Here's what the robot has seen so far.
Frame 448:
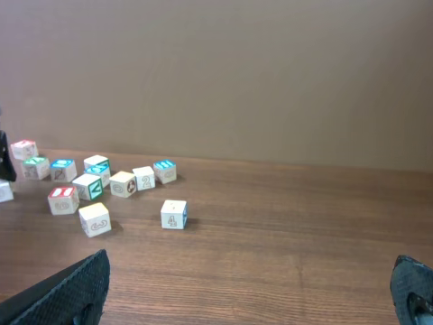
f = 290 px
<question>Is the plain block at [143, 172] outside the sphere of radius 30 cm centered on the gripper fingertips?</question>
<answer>Yes.</answer>
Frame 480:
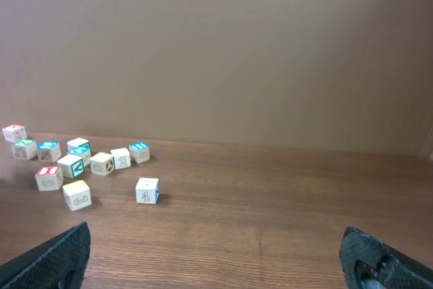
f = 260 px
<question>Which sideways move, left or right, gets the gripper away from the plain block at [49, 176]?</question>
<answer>Right.</answer>
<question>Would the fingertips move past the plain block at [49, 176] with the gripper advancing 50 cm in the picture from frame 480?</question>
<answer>Yes.</answer>
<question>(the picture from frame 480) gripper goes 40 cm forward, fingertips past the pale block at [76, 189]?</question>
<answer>Yes.</answer>
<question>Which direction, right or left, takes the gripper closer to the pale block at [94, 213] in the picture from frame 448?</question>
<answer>Left.</answer>
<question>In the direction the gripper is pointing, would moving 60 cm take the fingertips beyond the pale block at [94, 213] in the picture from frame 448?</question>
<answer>Yes.</answer>
